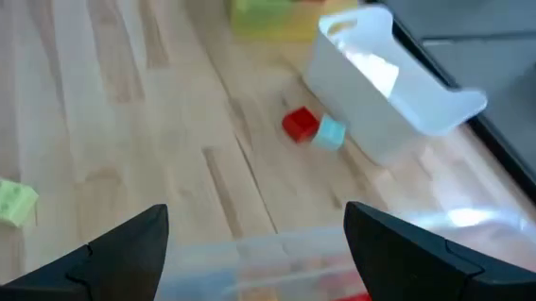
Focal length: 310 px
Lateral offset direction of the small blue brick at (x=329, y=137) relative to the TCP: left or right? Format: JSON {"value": "right"}
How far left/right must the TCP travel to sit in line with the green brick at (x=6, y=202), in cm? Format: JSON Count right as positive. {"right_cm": -20.1}
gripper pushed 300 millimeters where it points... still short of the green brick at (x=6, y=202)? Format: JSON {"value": false}
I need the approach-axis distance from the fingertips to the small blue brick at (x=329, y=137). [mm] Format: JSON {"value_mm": 260}
